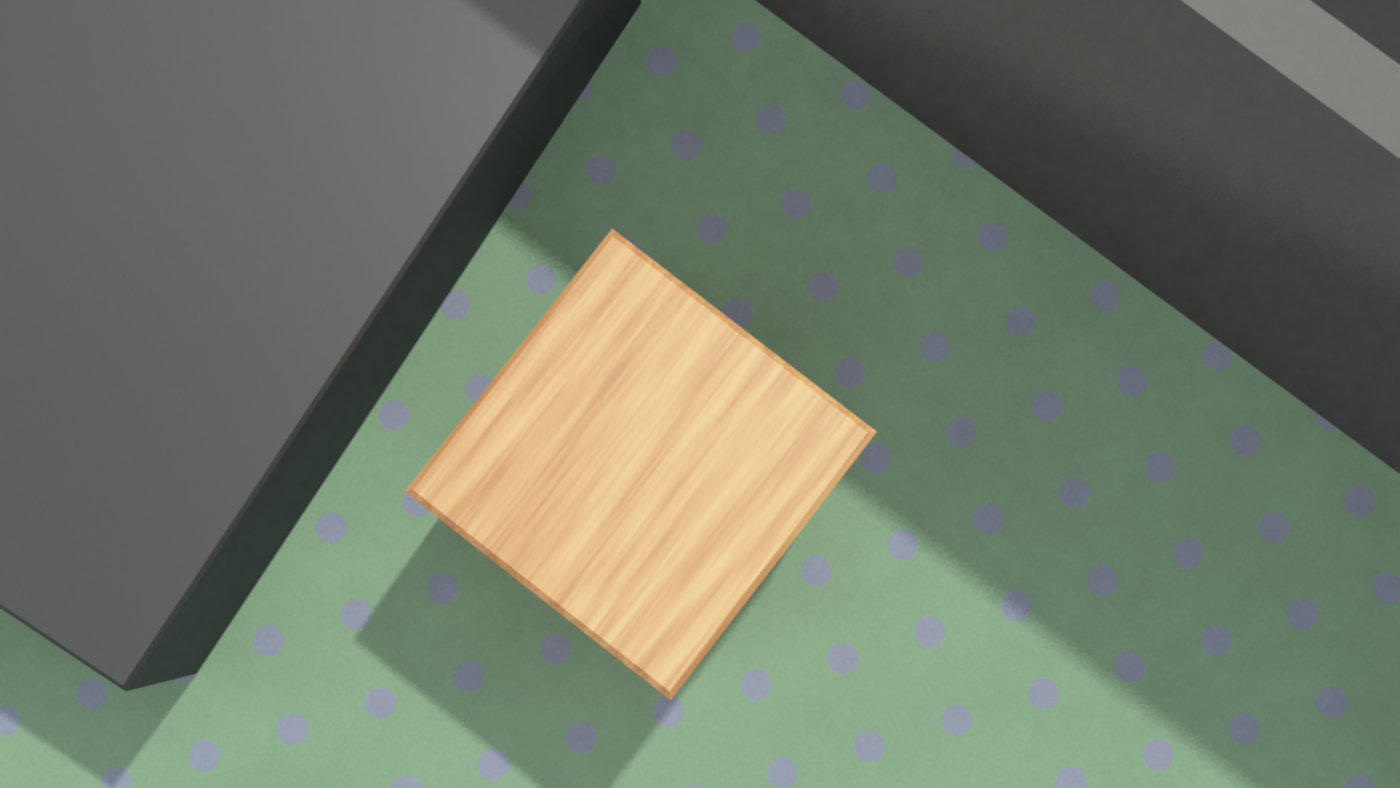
### which one is more distant the surface at (432, 433) or the cube seen at (641, 463)
In terms of distance to the camera, between the surface at (432, 433) and the cube seen at (641, 463) the larger belongs to the surface at (432, 433).

### distance from camera to the surface at (1195, 483)?
From where the picture was taken, the surface at (1195, 483) is about 340 mm away.

### Taking depth into account, what's the distance between the cube seen at (641, 463) and the surface at (1195, 483)?
As the crow flies, the cube seen at (641, 463) to the surface at (1195, 483) is 120 mm.

### the camera and the surface at (129, 629) less than 440 mm apart?
Yes

